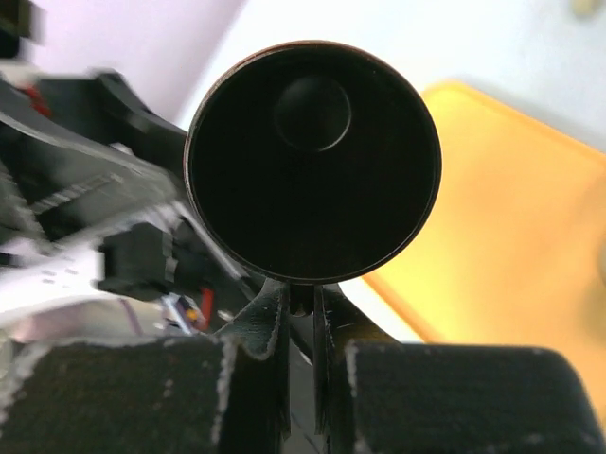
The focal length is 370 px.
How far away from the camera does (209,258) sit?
1.731ft

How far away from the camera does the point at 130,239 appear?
0.437 metres

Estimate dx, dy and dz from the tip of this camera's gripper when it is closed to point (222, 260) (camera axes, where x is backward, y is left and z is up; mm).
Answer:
(-379, 120, -27)

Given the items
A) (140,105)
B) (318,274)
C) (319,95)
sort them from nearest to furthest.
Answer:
(318,274) < (319,95) < (140,105)

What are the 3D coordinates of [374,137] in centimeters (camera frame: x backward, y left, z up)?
(-13.6, -2.5, 3.4)

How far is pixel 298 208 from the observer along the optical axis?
144 mm

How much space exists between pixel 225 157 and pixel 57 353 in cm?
9.3

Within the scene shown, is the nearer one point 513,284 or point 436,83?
point 513,284

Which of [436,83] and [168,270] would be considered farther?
[168,270]

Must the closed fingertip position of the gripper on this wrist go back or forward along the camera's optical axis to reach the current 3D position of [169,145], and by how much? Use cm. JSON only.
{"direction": "forward", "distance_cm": 10.2}

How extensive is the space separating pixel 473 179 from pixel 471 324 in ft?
0.460

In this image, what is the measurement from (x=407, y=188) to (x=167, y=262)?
0.394 m

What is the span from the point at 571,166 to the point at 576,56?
0.350 ft

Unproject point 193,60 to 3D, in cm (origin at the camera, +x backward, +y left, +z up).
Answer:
(-66.2, 20.5, 30.6)

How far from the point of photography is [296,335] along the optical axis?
79 millimetres

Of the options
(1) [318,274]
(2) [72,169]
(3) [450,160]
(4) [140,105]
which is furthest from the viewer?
(3) [450,160]

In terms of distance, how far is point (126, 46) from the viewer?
588 millimetres

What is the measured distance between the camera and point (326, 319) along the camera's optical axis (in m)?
0.089

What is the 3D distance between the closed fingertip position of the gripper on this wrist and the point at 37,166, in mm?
156

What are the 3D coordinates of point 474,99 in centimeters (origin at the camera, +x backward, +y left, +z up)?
(-37.4, -17.1, 13.2)

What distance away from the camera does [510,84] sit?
362 mm

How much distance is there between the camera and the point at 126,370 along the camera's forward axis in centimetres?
3.3

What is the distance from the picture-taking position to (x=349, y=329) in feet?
0.269

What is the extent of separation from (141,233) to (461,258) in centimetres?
36.1

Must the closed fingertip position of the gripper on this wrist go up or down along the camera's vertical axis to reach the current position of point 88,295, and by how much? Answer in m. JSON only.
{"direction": "down", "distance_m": 0.061}

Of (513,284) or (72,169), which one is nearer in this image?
(72,169)

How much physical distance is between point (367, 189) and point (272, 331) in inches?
2.90
